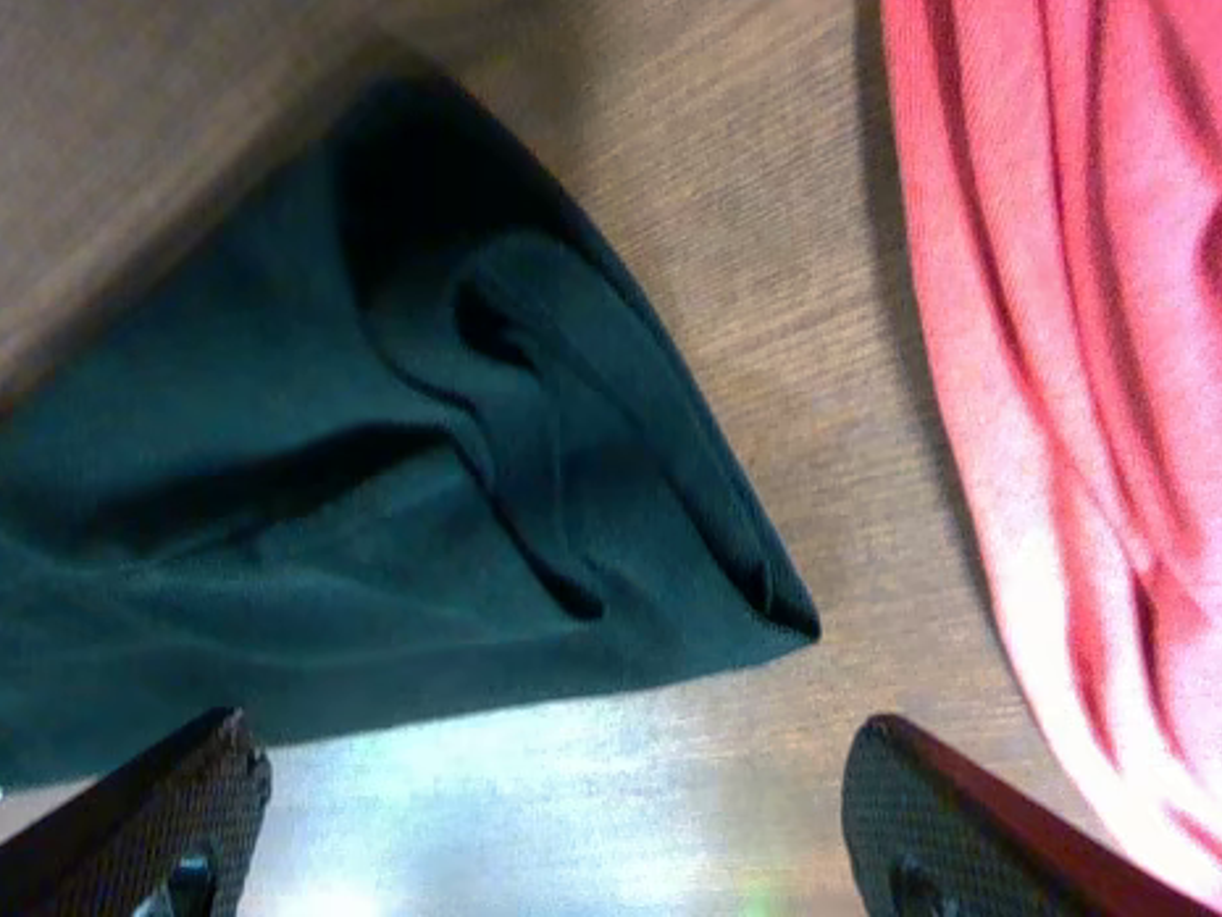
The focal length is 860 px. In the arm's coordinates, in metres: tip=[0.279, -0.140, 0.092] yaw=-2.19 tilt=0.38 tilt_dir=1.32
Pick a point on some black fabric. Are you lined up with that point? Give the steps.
Black fabric: pixel (363, 508)
Spot straight below the gripper: (727, 364)
Error right in the image ≈ -0.076 m
Error up in the image ≈ -0.040 m
Image right, in the arm's axes = (cos(yaw), sin(yaw)) = (cos(-2.19), sin(-2.19)) = (-0.580, -0.814)
Image up, in the arm's axes = (-sin(yaw), cos(yaw)) = (0.814, -0.580)
Move = error right × image right + error up × image up = -0.076 × (-0.580, -0.814) + (-0.040) × (0.814, -0.580) = (0.012, 0.085) m
New position = tip + move = (0.279, -0.140) + (0.012, 0.085) = (0.291, -0.055) m
Length of the move = √(0.012² + 0.085²) = 0.086 m
Lined up (within 0.02 m)? 0.086 ≥ 0.02, so no
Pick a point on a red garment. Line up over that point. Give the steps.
Red garment: pixel (1147, 116)
Spot straight below the gripper: (727, 364)
Error right in the image ≈ 0.054 m
Error up in the image ≈ 0.057 m
Image right, in the arm's axes = (cos(yaw), sin(yaw)) = (cos(-2.19), sin(-2.19)) = (-0.580, -0.814)
Image up, in the arm's axes = (-sin(yaw), cos(yaw)) = (0.814, -0.580)
Move = error right × image right + error up × image up = 0.054 × (-0.580, -0.814) + 0.057 × (0.814, -0.580) = (0.015, -0.077) m
New position = tip + move = (0.279, -0.140) + (0.015, -0.077) = (0.294, -0.217) m
Length of the move = √(0.015² + (-0.077)²) = 0.078 m
Lined up before the move (within 0.02 m)? 0.078 ≥ 0.02, so no
